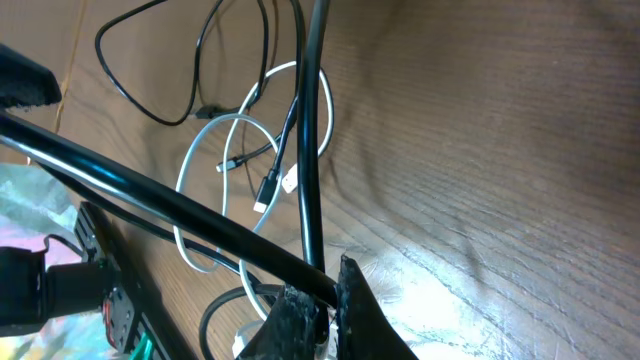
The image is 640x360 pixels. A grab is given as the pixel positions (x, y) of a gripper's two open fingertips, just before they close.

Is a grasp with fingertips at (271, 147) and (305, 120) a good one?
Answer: No

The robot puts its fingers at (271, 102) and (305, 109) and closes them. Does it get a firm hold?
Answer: No

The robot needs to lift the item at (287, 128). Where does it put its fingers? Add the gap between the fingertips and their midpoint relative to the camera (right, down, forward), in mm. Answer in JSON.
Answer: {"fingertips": [[273, 125], [306, 134]], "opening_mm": 42, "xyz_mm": [-23, -41, 270]}

